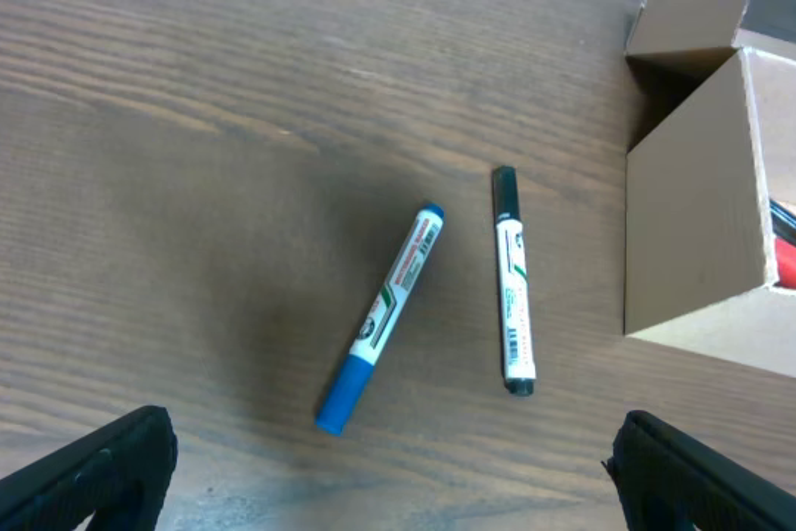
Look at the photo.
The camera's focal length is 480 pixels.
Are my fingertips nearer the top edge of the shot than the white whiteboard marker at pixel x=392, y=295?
no

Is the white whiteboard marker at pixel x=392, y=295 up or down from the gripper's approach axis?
down

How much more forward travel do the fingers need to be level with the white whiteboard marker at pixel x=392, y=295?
roughly 0.155 m

